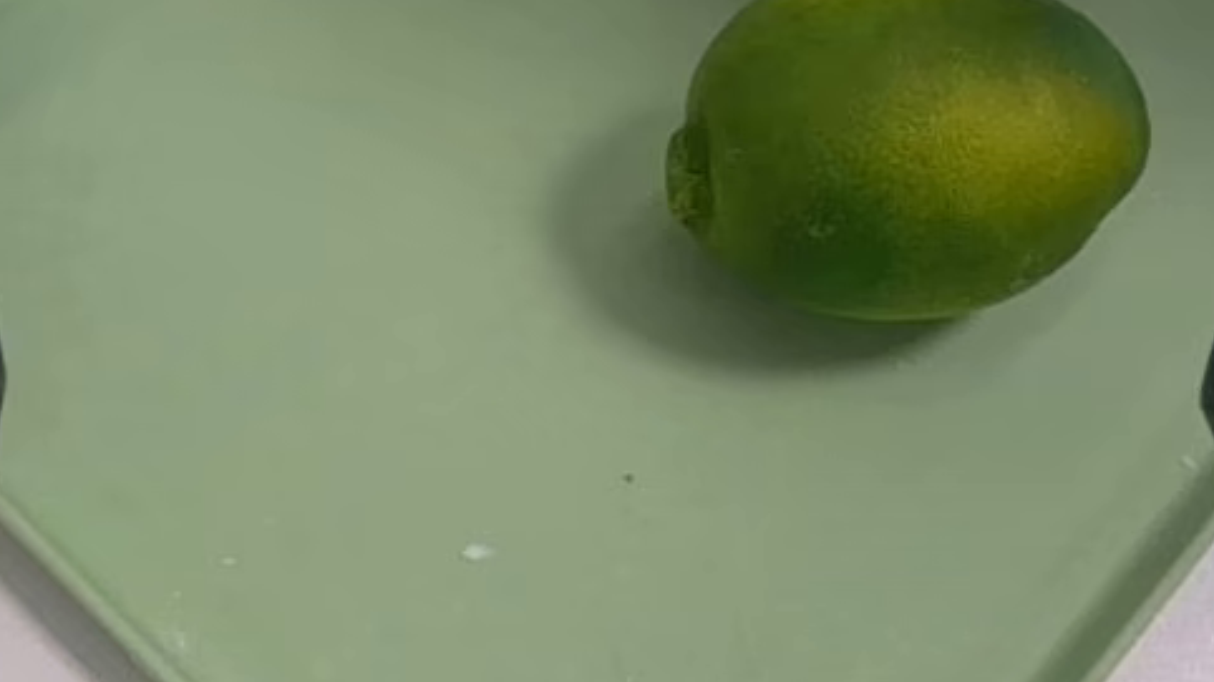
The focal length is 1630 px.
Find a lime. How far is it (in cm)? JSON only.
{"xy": [905, 154], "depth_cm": 27.0}
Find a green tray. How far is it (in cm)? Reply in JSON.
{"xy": [638, 575], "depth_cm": 29.6}
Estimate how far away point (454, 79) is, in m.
0.339
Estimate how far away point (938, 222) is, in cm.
27.4
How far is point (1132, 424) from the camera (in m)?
0.315
